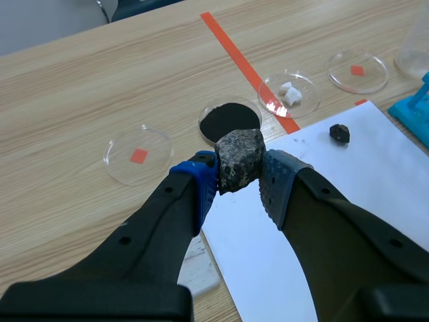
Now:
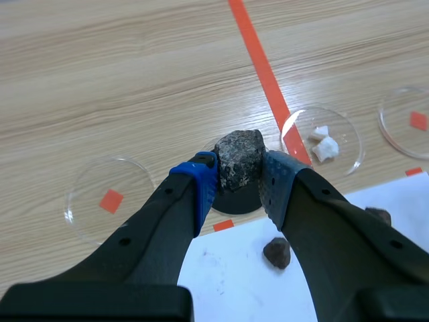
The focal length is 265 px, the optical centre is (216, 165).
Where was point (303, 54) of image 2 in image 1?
[264, 43]
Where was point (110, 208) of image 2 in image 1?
[139, 161]
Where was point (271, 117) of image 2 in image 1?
[249, 85]
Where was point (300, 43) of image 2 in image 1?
[261, 37]
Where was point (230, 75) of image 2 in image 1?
[213, 64]
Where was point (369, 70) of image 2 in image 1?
[314, 46]
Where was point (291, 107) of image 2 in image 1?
[262, 76]
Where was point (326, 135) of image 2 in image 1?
[290, 87]
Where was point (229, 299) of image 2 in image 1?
[240, 203]
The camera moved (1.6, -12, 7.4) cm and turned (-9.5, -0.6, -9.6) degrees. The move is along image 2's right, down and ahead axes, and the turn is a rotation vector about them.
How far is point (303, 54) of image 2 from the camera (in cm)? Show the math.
In image 1: (264, 43)
Lens distortion: small
Corrected for the turn = (264, 43) rotated by (9.5, 0.6, 9.6) degrees = (297, -4)
Shift in y = -4 - 54 = -58 px
Pixels from centre = -4 - 165 = -169 px
Depth = (focal length * move down - pixels from centre * move ahead) / shift = (265 * (-12) - (-169) * 7.4) / (-58) = (-3180 - (-1250.6)) / (-58) = -1929.4 / (-58) = 33.3 cm
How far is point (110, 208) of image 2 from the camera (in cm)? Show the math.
In image 1: (139, 161)
Lens distortion: small
Corrected for the turn = (139, 161) rotated by (9.5, 0.6, 9.6) degrees = (146, 104)
Shift in y = 104 - 208 = -104 px
Pixels from centre = 104 - 165 = -61 px
Depth = (focal length * move down - pixels from centre * move ahead) / shift = (265 * (-12) - (-61) * 7.4) / (-104) = (-3180 - (-451.4)) / (-104) = -2728.6 / (-104) = 26.2 cm
